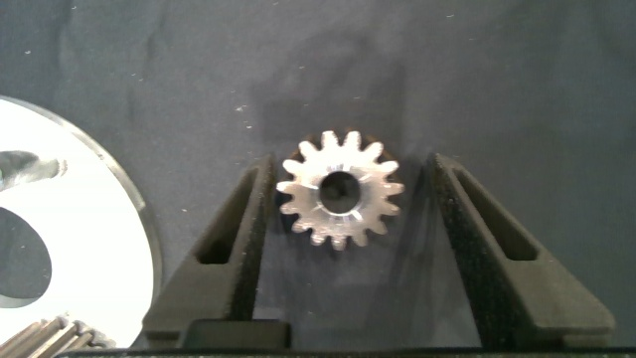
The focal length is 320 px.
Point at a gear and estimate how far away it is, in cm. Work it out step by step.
Position in the image: (339, 165)
Edge pixels: (329, 236), (353, 131)
Span in pixels = sqrt((353 - 329)^2 + (236 - 131)^2) = 108 px
Physical span ≈ 3.8 cm
Depth = focal length * physical span / span in pixels = 320 * 3.8 / 108 = 11.3 cm
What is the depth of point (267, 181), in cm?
11.1
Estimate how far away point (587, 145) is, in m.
0.126
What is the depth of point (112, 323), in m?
0.146
